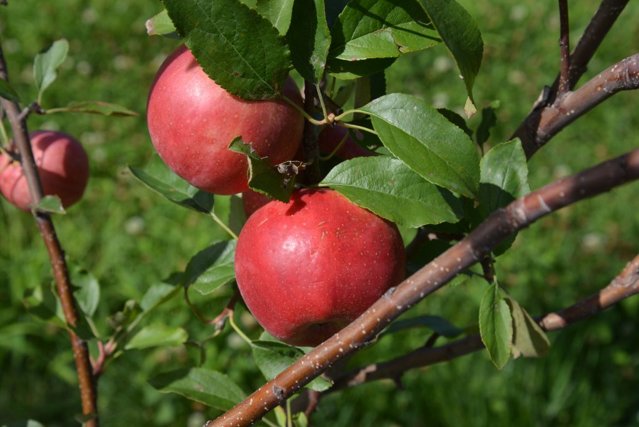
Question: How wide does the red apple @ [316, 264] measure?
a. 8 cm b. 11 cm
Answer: a

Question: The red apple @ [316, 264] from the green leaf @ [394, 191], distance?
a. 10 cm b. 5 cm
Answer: b

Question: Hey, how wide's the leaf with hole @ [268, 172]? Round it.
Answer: 2 cm

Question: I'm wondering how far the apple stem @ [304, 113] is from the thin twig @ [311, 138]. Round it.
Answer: 2 cm

